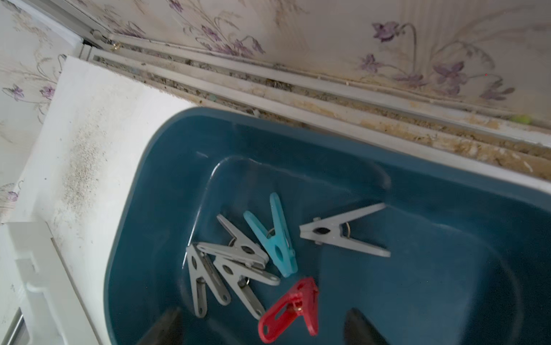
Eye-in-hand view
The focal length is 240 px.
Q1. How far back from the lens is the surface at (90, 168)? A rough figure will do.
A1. 0.31 m

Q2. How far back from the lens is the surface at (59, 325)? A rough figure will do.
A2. 0.24 m

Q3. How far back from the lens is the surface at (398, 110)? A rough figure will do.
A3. 0.22 m

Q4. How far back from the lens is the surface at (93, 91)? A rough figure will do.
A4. 0.34 m

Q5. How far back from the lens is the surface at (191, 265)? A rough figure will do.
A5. 0.20 m

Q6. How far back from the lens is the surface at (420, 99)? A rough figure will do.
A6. 0.21 m

